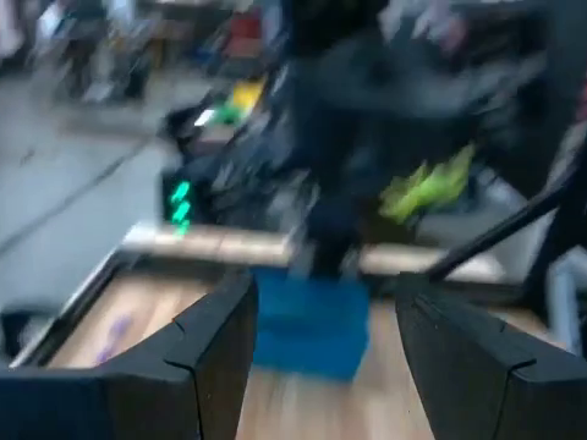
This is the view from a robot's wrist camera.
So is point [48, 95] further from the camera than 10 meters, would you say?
no
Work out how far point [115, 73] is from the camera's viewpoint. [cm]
Point [115, 73] sits about 542.4 centimeters away.
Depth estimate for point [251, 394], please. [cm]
Around 48.7 centimeters.
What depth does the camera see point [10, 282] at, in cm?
200.6 centimeters, roughly.
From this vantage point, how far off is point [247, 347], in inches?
Looks like 3.6 inches.
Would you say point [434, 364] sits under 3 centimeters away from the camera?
no
